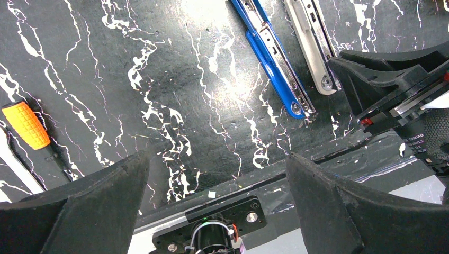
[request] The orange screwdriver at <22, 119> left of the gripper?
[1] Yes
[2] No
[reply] 1
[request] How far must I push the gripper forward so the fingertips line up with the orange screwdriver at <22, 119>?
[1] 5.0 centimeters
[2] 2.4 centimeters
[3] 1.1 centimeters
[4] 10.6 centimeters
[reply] 4
